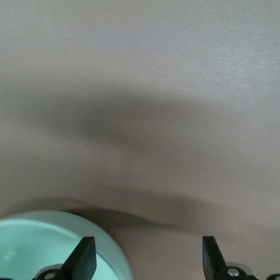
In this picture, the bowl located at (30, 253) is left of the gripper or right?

left

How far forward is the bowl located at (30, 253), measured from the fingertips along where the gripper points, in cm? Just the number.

3.5

